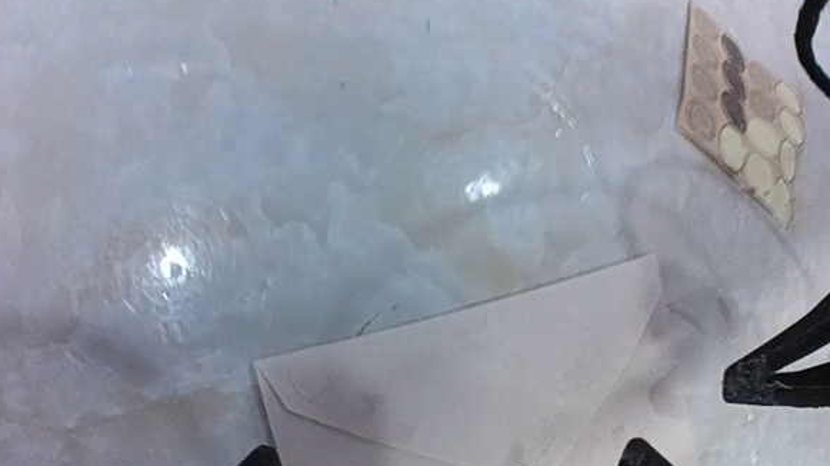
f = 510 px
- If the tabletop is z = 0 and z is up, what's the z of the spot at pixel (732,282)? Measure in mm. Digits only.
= 0
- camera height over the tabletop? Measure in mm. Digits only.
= 152
